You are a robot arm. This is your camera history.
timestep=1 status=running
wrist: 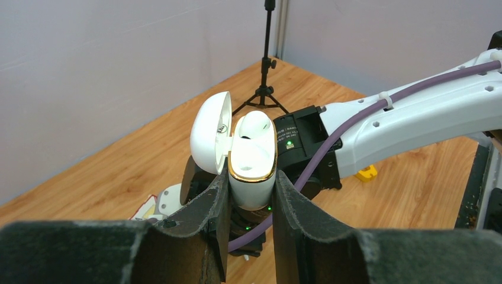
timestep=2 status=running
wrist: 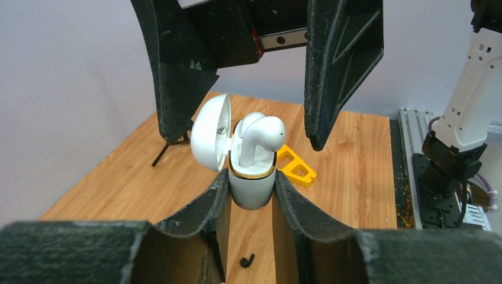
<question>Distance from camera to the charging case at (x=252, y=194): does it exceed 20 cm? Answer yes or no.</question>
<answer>no</answer>
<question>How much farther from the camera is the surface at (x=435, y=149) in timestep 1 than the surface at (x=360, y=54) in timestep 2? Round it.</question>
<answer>51 cm</answer>
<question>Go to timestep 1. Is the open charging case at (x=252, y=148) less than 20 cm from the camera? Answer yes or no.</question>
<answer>yes</answer>
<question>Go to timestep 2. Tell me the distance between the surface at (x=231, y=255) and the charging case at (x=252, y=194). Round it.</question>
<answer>39 cm</answer>
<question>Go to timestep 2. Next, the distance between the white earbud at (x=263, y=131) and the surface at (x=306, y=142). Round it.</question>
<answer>59 cm</answer>
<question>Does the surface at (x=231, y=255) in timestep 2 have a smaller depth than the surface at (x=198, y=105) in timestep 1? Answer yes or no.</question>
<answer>yes</answer>
